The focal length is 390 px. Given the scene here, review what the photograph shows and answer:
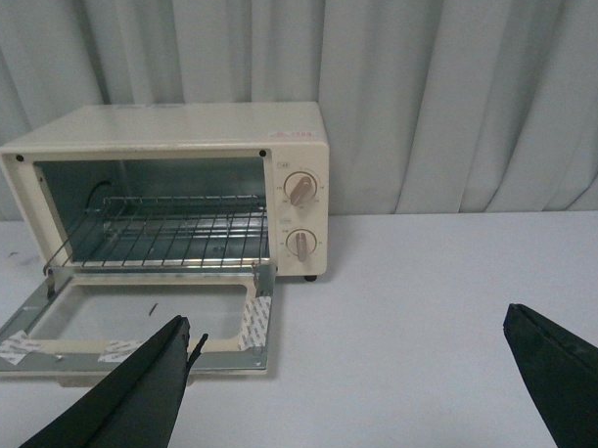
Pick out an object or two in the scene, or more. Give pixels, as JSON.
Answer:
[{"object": "oven", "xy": [183, 128]}]

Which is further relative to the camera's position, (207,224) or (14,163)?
(207,224)

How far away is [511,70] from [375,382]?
0.490 meters

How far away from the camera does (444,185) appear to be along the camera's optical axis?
2.113 ft

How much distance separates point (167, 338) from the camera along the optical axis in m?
0.087

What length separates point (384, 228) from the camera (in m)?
0.679

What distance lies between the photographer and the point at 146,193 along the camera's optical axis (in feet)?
2.020

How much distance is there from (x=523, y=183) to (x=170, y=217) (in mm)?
579

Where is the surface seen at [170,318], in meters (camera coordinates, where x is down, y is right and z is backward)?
(0.113, -0.154, -0.465)

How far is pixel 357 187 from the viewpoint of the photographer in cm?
64.7

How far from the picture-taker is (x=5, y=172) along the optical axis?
1.365 feet

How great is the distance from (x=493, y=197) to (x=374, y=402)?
18.08 inches

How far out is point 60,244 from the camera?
472 mm

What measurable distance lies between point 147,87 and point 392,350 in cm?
48.3

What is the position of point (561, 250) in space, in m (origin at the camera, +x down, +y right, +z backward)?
(0.043, 0.420, -0.617)

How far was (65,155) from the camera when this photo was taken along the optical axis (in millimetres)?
408

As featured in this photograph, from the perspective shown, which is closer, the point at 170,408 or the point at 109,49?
the point at 170,408

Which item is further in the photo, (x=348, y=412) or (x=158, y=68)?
(x=158, y=68)
